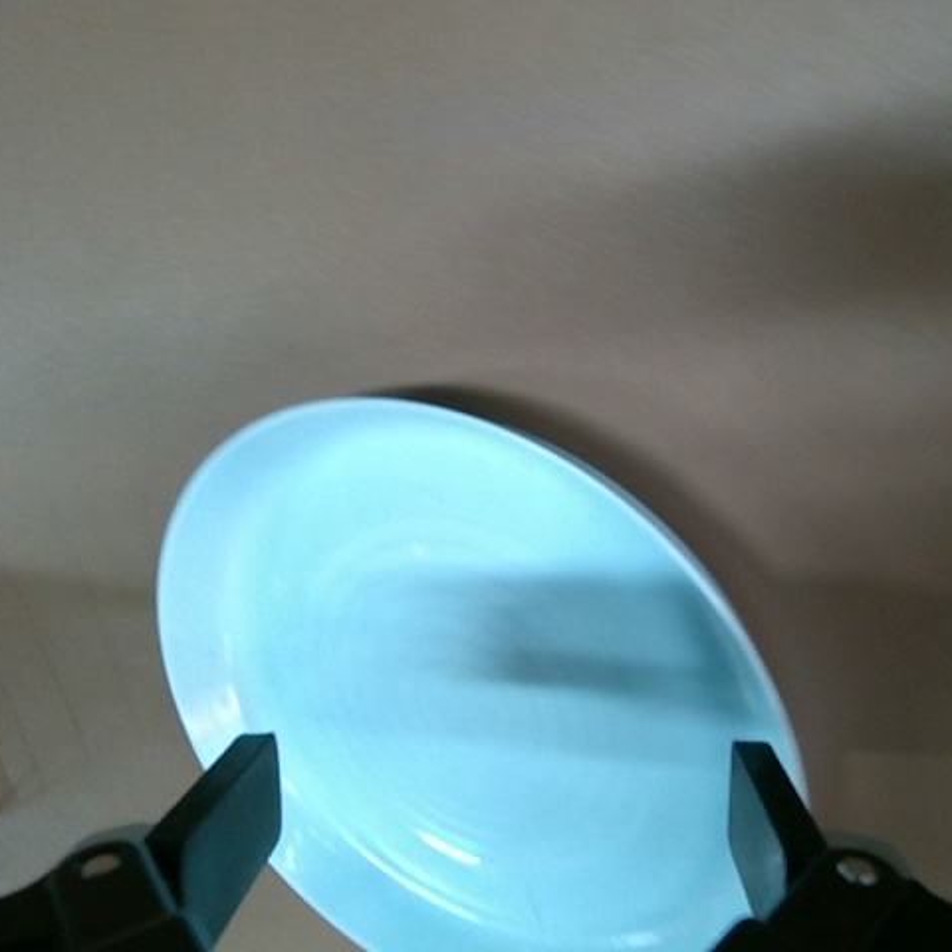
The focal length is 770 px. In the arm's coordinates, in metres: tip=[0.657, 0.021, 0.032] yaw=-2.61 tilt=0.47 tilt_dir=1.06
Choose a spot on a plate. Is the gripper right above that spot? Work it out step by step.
Plate: pixel (502, 679)
Going straight down, the gripper lands at: (565, 683)
Error right in the picture ≈ -0.018 m
Error up in the picture ≈ -0.003 m
Picture right, in the arm's axes = (cos(yaw), sin(yaw)) = (cos(-2.61), sin(-2.61)) = (-0.862, -0.507)
Picture up, in the arm's axes = (-sin(yaw), cos(yaw)) = (0.507, -0.862)
Move = error right × picture right + error up × picture up = -0.018 × (-0.862, -0.507) + (-0.003) × (0.507, -0.862) = (0.014, 0.012) m
New position = tip + move = (0.657, 0.021) + (0.014, 0.012) = (0.671, 0.033) m
Distance to move = √(0.014² + 0.012²) = 0.018 m
Lined up (within 0.02 m)? 0.018 < 0.02, so yes
